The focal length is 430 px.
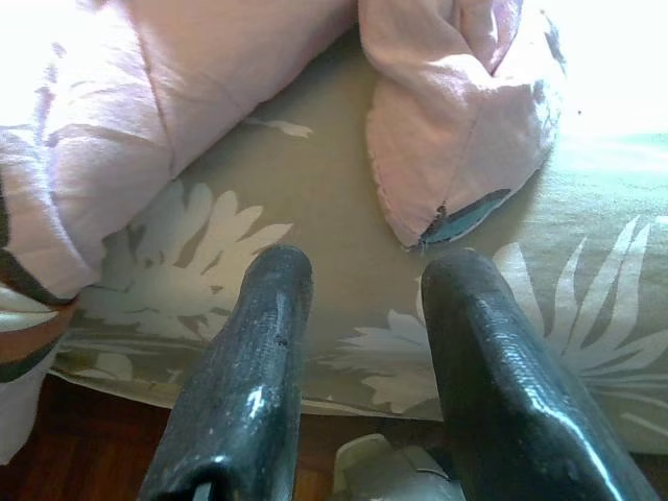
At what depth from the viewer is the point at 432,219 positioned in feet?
0.491

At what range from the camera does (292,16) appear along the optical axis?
15.6cm

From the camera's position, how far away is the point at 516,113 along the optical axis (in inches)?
5.50

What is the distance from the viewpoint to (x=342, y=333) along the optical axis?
18.7 cm

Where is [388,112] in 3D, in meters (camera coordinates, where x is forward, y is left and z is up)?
(0.143, -0.019, 0.047)

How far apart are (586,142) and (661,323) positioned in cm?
8.1

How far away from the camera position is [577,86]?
18.3cm

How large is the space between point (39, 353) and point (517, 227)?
19.9cm

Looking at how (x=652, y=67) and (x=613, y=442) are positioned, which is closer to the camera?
(x=613, y=442)

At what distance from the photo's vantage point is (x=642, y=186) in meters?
0.172

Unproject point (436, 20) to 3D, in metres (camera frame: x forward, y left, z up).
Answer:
(0.132, -0.032, 0.073)

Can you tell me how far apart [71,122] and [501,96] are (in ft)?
0.461

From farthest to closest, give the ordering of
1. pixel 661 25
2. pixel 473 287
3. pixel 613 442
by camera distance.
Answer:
pixel 661 25
pixel 473 287
pixel 613 442

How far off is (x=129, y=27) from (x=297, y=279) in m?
0.127

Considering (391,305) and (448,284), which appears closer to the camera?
(448,284)

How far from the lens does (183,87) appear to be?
0.150m

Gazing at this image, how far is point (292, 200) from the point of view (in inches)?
6.78

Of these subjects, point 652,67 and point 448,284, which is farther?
point 652,67

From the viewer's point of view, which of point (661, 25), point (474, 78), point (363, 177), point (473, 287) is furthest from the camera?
point (661, 25)

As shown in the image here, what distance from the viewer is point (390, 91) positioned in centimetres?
14.1

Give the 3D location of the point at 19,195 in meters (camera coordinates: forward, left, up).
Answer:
(0.133, 0.099, 0.017)

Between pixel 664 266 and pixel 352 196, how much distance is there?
0.427 ft

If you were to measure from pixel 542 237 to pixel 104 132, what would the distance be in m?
0.169
